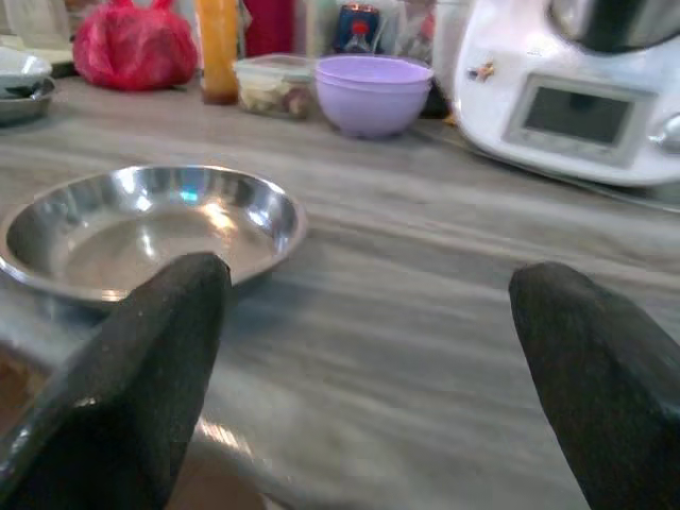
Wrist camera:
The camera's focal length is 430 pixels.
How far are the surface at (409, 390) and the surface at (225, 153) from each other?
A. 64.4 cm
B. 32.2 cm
B. 32.2 cm
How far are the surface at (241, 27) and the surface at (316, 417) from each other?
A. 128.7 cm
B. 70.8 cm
B. 70.8 cm
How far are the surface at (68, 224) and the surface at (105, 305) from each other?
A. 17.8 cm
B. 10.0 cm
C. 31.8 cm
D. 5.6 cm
B. 10.0 cm
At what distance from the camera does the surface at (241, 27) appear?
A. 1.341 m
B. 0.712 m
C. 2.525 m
B. 0.712 m
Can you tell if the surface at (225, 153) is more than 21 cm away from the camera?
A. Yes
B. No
A. Yes
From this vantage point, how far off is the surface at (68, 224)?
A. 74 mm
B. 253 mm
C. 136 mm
B. 253 mm
